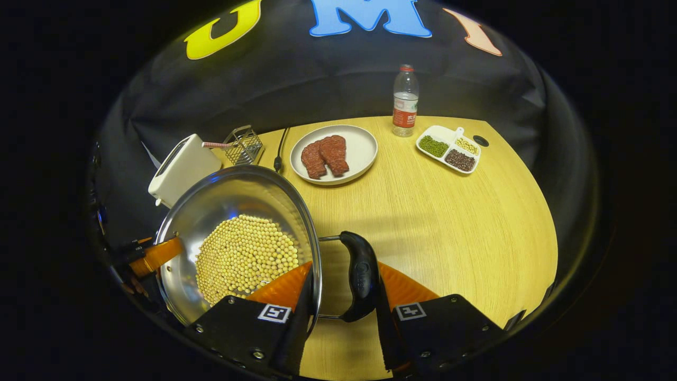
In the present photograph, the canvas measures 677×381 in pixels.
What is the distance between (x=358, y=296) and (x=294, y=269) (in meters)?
0.06

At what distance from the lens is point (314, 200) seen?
341mm

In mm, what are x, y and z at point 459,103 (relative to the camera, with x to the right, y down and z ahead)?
(407, -347, 382)

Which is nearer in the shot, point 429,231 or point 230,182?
point 230,182

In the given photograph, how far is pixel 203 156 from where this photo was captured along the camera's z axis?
1.187 feet

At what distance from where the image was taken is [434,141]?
0.37 metres

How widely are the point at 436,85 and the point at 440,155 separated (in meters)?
0.28

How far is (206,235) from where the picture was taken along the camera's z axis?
0.20m

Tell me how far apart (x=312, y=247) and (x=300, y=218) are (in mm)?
43

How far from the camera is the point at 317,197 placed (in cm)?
34.5

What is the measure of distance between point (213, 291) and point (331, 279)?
18.6cm

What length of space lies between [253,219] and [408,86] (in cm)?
42.4

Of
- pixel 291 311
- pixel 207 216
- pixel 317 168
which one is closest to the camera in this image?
pixel 291 311

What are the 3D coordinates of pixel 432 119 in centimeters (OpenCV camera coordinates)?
(30.6, -27.6, 44.0)

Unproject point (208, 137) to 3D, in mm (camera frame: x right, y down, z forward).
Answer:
(-514, -256, 484)

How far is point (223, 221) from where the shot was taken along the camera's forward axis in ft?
0.72

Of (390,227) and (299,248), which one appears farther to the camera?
(390,227)

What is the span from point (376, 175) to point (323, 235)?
0.577 feet

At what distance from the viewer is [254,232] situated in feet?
0.68

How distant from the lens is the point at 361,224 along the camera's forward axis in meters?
0.29

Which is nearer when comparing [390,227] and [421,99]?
[390,227]

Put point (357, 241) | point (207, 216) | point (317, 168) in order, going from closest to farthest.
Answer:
1. point (357, 241)
2. point (207, 216)
3. point (317, 168)

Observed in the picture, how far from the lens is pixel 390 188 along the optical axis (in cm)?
32.3
